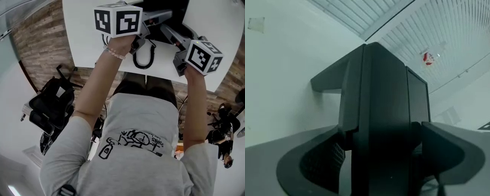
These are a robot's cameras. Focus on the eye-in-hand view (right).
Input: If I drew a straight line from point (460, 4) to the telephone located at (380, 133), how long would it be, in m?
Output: It's about 0.573 m.
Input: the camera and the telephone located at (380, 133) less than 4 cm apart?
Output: No.
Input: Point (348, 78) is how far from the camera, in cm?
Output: 10.8 cm or so.
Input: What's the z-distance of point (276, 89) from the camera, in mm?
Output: Approximately 106 mm.
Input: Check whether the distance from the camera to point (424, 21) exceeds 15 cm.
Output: Yes.
